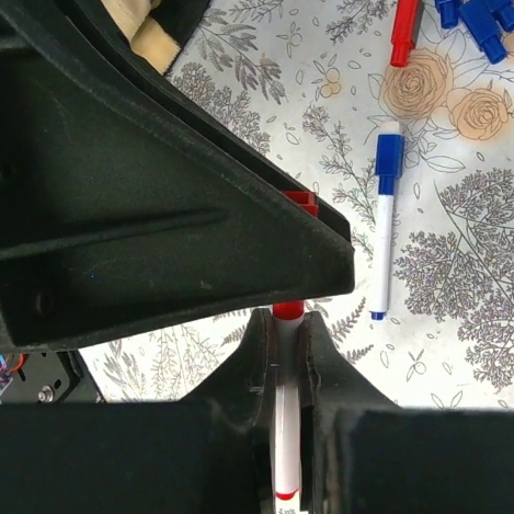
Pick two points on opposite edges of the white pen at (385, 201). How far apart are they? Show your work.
Real size: about 11.4 cm
Endpoints: (377, 320), (392, 121)
Size in the image = sqrt((392 - 377)^2 + (320 - 121)^2) = 200 px
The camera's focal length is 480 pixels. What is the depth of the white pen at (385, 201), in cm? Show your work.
Depth = focal length * real size / size in the image = 480 * 11.4 / 200 = 27.4 cm
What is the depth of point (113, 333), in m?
0.106
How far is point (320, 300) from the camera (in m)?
0.297
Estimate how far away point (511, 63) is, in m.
0.242
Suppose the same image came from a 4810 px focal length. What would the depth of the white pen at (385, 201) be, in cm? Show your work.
Depth = focal length * real size / size in the image = 4810 * 11.4 / 200 = 274.2 cm
